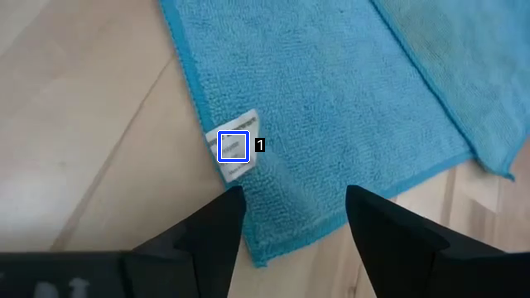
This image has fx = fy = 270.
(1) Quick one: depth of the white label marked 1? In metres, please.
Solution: About 0.106 meters.
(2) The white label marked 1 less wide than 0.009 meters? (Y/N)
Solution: N
